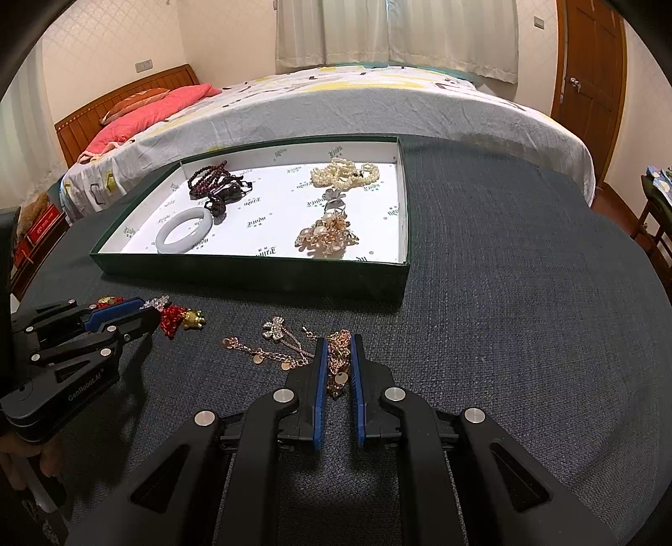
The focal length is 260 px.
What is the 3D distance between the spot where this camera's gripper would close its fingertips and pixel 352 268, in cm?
4.4

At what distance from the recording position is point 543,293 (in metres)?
0.150

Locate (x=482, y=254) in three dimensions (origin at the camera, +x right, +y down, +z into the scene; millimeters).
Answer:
(114, -21, 181)

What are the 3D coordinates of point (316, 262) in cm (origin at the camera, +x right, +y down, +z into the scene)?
(-1.3, -1.0, 13.8)

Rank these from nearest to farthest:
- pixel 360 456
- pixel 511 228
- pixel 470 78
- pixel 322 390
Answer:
1. pixel 322 390
2. pixel 360 456
3. pixel 511 228
4. pixel 470 78

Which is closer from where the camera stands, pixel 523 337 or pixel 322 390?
pixel 322 390

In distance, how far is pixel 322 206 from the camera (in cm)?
23.3

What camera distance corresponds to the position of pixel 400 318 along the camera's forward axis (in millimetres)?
152

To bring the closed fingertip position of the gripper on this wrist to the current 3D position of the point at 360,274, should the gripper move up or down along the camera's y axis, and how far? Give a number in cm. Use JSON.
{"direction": "up", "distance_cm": 4.0}

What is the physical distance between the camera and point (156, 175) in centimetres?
44.6

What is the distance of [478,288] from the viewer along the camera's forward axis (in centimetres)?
16.0

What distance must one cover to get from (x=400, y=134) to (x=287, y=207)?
0.927 ft

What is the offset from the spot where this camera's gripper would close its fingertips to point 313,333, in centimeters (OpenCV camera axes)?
(-1.7, -0.6, 2.0)

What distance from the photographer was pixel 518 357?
12.3 centimetres

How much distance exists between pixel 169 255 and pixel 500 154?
0.494 meters

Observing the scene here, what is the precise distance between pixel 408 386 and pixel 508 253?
0.141 metres

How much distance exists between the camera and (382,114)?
383 mm

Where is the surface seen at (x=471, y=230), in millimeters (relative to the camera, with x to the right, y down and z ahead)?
(116, -44, 201)

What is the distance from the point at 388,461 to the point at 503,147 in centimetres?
50.1

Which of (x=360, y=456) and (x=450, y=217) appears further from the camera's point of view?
(x=450, y=217)

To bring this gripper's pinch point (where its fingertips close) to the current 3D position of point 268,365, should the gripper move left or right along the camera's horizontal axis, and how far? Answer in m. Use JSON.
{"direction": "left", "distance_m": 0.042}

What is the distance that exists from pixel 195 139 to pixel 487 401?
0.698m

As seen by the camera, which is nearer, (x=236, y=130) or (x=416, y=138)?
(x=416, y=138)

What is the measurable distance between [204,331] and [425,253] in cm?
16.8

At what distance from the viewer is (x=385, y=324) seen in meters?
0.150

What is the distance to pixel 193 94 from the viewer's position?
103.6 centimetres

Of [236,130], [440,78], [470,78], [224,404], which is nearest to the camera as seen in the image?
[224,404]
